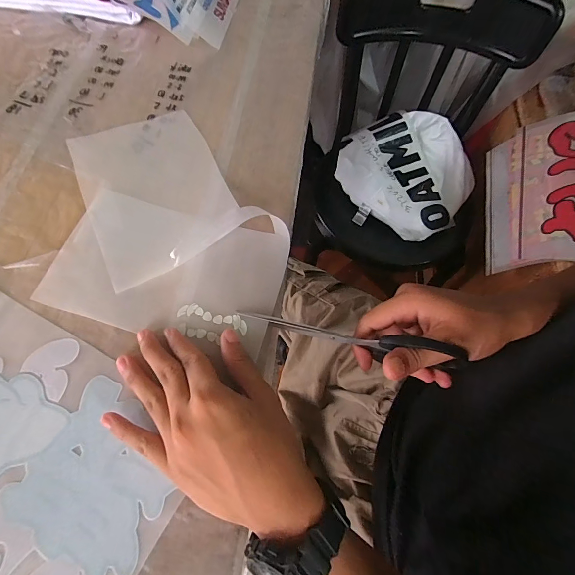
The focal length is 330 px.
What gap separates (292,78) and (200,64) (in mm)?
119

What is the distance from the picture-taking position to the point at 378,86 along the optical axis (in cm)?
79.2

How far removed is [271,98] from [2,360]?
14.61 inches

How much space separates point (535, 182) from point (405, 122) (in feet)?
1.01

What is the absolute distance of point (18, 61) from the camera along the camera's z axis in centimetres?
40.0

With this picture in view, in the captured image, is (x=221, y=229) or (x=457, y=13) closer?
(x=221, y=229)

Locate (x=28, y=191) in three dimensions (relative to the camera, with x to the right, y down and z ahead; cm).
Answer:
(-25.7, -9.6, 32.8)

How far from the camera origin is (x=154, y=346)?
0.27 metres

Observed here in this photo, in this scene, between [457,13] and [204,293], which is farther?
[457,13]

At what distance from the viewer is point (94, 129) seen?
0.36m

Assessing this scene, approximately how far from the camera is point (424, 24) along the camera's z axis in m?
0.65

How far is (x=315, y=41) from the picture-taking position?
44.1cm

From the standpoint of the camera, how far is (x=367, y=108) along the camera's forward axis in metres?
0.86

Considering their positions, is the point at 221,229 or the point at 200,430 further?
the point at 221,229

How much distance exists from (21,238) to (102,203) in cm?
7.7

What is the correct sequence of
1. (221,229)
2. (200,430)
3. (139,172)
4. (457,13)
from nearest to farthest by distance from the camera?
(200,430) → (221,229) → (139,172) → (457,13)

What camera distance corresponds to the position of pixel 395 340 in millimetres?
251

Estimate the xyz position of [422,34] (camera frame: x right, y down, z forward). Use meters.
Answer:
(0.275, -0.513, 0.672)

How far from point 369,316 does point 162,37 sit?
0.45 meters

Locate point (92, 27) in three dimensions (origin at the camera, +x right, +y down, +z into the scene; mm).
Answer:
(-249, -331, 422)

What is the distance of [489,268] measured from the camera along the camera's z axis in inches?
26.24

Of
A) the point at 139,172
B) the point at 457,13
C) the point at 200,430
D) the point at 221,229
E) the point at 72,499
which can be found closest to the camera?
the point at 200,430

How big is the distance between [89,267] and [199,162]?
0.505 ft
